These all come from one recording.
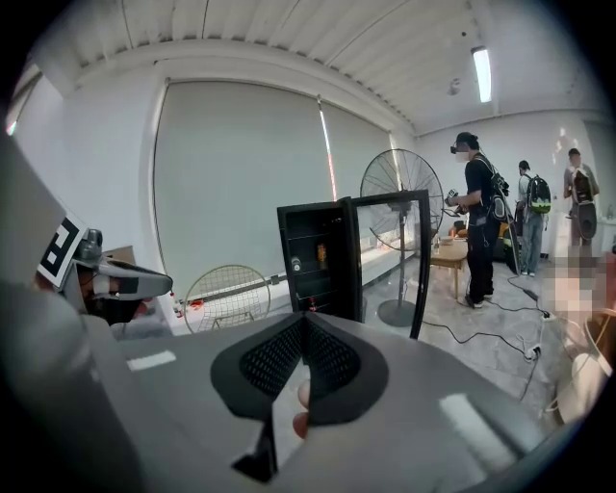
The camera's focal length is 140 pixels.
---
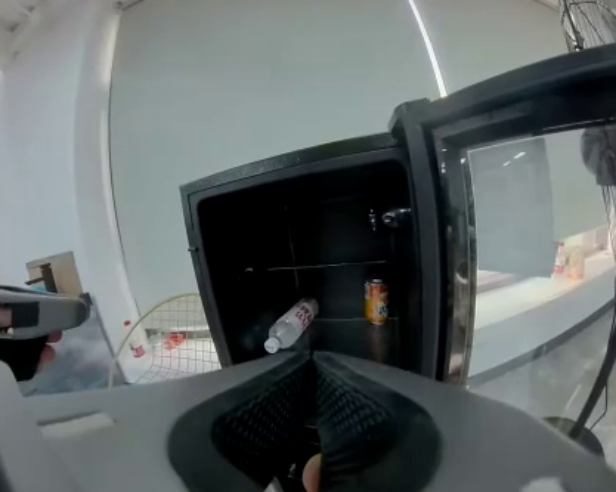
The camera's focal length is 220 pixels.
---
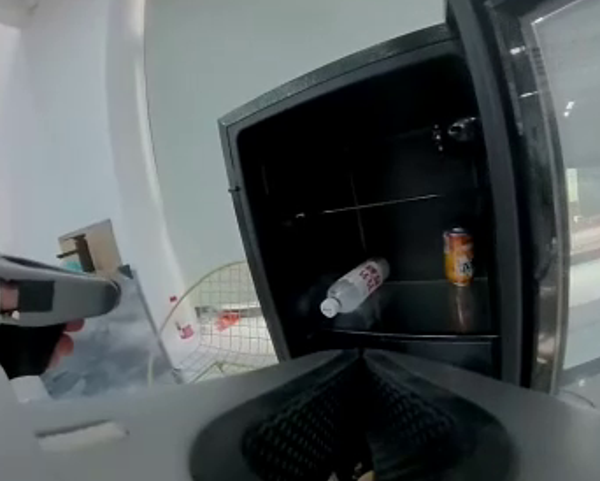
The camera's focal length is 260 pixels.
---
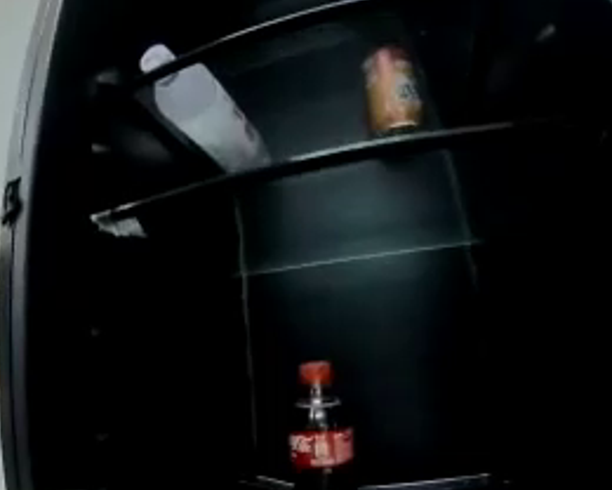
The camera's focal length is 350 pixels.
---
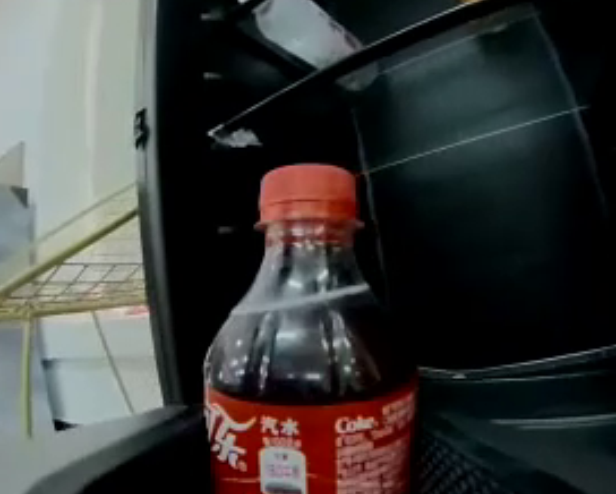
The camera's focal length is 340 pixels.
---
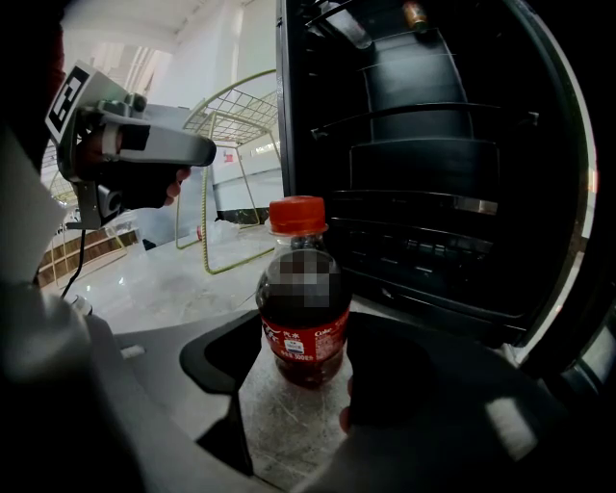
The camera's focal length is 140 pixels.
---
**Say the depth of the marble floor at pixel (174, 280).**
0.288 m

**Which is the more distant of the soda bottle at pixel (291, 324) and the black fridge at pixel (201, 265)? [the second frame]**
The soda bottle

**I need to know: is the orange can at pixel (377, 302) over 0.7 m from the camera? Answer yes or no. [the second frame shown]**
No

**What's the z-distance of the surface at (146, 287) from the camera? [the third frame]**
1.132 m

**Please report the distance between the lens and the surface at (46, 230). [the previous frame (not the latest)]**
0.906 m

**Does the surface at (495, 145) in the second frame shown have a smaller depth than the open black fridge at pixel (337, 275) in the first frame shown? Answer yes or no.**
Yes

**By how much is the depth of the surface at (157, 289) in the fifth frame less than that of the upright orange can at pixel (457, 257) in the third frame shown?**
0.236 m

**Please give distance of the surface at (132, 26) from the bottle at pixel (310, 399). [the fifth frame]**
1.520 m

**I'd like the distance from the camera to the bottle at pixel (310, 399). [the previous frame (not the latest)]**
0.071 m

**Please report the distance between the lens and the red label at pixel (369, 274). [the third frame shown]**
0.549 m

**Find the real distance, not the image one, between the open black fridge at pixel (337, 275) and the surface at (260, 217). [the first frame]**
0.805 m

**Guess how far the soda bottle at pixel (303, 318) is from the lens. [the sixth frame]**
0.069 m

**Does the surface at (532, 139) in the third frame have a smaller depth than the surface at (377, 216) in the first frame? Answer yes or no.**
Yes

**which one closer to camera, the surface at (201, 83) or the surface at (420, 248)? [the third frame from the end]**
The surface at (201, 83)

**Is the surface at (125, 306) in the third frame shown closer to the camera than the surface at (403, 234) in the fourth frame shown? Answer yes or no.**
No

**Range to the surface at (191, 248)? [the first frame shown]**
0.998 m

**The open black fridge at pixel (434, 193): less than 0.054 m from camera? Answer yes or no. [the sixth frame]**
No

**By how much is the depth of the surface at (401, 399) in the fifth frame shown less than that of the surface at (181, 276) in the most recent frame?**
0.226 m

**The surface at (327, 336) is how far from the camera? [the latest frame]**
0.073 m

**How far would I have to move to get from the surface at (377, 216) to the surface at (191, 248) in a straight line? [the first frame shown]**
1.309 m

